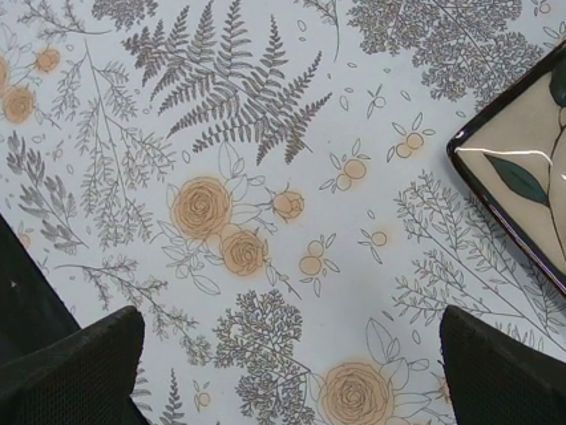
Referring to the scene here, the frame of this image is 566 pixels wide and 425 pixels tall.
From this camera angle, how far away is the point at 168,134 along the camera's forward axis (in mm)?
346

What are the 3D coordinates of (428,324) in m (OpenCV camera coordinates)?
(0.077, 0.060, 0.272)

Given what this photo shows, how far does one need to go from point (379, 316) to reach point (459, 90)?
5.21 inches

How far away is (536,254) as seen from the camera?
0.247 meters

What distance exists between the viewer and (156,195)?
1.114 feet

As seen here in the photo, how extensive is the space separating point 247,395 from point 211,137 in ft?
0.523

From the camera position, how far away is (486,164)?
263mm

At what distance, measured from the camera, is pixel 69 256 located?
0.352 metres

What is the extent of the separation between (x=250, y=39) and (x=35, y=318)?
23.5 centimetres

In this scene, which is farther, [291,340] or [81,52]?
[81,52]

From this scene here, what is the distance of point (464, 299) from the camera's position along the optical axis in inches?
10.58

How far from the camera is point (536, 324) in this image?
256 millimetres

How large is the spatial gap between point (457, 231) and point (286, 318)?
0.106 metres

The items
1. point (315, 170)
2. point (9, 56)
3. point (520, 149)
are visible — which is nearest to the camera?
point (520, 149)

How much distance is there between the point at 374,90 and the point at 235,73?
90mm

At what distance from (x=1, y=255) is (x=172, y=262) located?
139 millimetres

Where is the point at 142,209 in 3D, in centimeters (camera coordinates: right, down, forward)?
(-9.0, -0.2, 34.1)

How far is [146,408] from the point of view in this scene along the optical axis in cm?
31.3

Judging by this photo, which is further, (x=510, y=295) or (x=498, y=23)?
(x=498, y=23)

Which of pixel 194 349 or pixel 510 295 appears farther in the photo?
pixel 194 349

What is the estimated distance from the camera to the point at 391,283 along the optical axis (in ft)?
0.925

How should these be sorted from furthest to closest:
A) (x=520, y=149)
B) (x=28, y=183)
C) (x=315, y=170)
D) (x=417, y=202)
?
(x=28, y=183), (x=315, y=170), (x=417, y=202), (x=520, y=149)

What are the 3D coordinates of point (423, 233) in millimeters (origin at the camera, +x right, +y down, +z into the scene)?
(76, 11, 282)
